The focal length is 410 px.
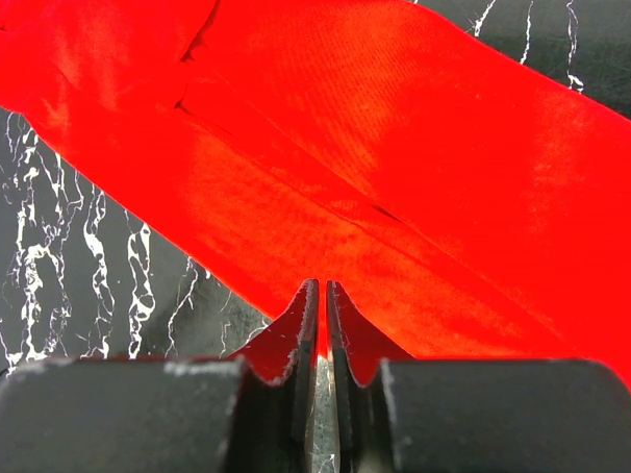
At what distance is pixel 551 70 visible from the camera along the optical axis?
0.779ft

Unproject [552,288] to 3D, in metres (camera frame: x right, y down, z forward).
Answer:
(0.142, 0.031, 0.238)

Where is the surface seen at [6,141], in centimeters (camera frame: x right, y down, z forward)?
(-31.2, -9.6, 41.6)

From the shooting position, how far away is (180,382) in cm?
3.7

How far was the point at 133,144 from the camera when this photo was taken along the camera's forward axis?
337mm

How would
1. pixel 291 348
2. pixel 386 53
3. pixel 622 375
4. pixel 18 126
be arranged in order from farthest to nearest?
pixel 18 126, pixel 386 53, pixel 291 348, pixel 622 375

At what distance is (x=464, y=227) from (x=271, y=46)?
18.6 centimetres

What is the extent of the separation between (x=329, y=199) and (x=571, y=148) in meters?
0.15

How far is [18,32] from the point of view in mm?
389

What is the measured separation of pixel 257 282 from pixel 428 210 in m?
0.14

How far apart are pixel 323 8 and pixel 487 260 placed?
0.20m

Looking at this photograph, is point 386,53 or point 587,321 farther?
point 386,53

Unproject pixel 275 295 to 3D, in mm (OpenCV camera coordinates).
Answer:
(-30, 44, 308)

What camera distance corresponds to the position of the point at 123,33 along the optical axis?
1.119ft

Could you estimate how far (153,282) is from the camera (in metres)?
0.36

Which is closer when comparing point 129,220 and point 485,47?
point 485,47

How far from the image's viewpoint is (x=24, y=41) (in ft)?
1.26

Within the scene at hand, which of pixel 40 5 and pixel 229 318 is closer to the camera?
pixel 229 318

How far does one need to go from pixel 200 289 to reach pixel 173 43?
19.7cm

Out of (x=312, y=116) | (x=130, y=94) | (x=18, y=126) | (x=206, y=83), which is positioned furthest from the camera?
(x=18, y=126)

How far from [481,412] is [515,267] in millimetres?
241

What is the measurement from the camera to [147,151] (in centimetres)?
33.4

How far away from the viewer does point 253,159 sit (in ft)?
1.00
